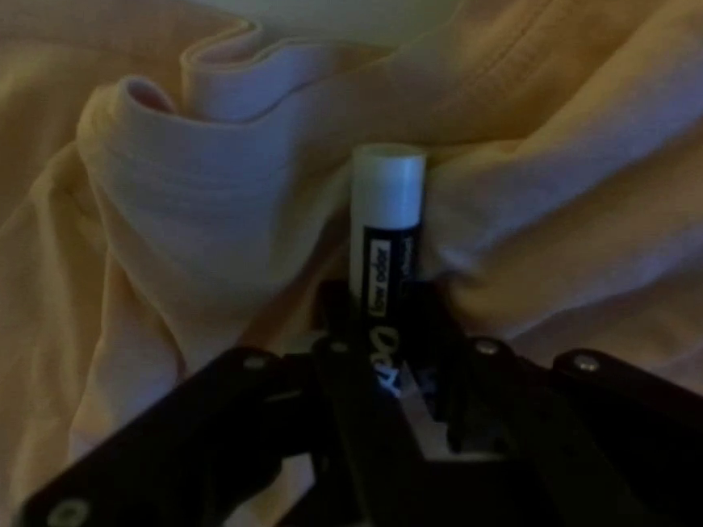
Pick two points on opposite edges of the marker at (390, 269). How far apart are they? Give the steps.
Physical span ~ 1.7 cm
Opposite edges: (349, 268), (414, 270)
Span in pixels = sqrt((414 - 349)**2 + (270 - 268)**2) = 65 px
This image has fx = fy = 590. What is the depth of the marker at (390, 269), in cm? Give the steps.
Distance from the camera = focal length * physical span / span in pixels = 590 * 1.7 / 65 = 15.4 cm
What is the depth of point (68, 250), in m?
0.202
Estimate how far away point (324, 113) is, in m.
0.153
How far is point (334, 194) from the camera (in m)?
0.157
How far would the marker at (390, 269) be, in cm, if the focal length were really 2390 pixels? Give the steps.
Distance from the camera = focal length * physical span / span in pixels = 2390 * 1.7 / 65 = 62.5 cm
